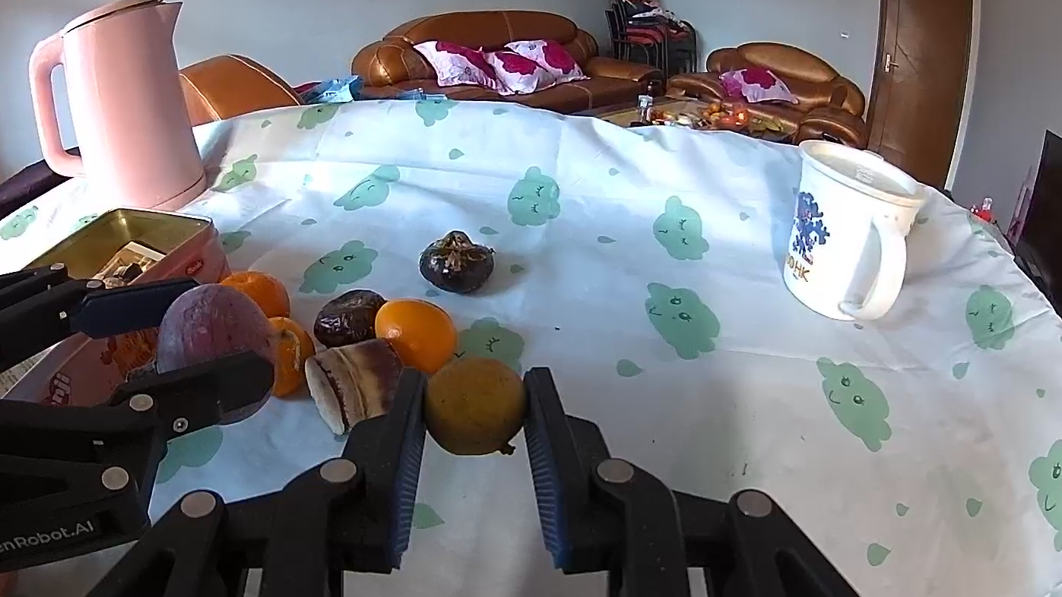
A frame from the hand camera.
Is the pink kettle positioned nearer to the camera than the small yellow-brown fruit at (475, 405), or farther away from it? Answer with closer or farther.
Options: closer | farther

farther

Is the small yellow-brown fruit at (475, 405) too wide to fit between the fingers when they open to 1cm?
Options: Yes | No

Yes

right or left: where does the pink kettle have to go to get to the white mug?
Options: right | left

right

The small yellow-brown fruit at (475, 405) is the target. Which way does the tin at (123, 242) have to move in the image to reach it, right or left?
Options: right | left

right

